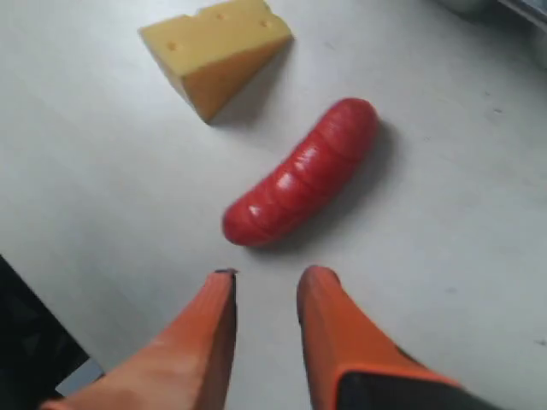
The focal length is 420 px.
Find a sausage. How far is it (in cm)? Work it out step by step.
Position in the image: (303, 171)
Endpoints: (237, 244), (375, 110)
Size in pixels = sqrt((375 - 237)^2 + (244 - 110)^2) = 192 px
Actual size ≈ 9.1 cm
Depth = focal length * actual size / size in pixels = 420 * 9.1 / 192 = 19.9 cm
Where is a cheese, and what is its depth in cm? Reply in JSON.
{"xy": [214, 51], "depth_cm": 19.9}
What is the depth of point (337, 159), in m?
0.184
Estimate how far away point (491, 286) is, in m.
0.184
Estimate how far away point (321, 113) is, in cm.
21.3
